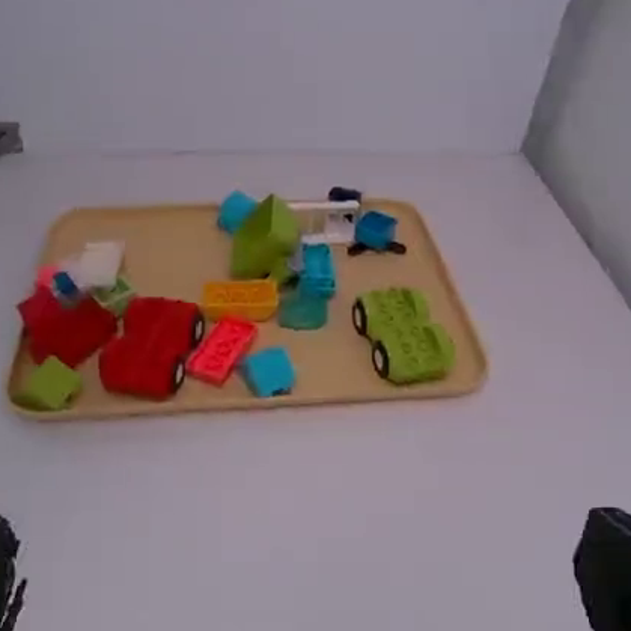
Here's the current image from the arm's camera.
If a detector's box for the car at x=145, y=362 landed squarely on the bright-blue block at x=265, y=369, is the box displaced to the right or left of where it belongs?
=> Right
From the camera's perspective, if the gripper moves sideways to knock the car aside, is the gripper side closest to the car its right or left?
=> Left
